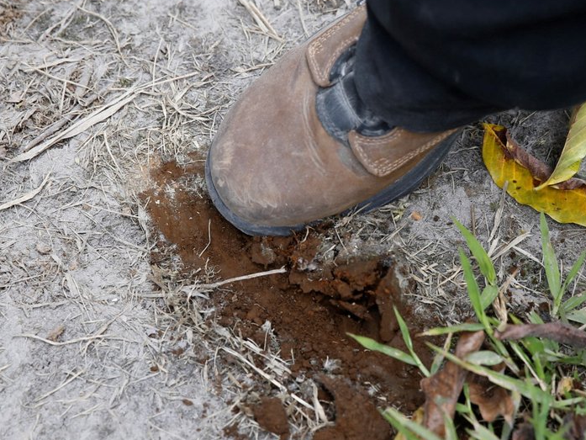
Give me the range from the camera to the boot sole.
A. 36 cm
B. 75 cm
B. 75 cm
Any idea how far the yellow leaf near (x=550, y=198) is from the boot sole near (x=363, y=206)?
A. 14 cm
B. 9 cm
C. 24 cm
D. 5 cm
A. 14 cm
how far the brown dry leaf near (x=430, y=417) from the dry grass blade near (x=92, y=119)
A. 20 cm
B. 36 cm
B. 36 cm
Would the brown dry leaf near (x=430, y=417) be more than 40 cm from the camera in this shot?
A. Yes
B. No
A. Yes
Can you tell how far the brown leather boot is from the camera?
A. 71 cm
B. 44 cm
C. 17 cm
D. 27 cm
A. 71 cm
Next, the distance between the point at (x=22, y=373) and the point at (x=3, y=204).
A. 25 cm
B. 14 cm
B. 14 cm
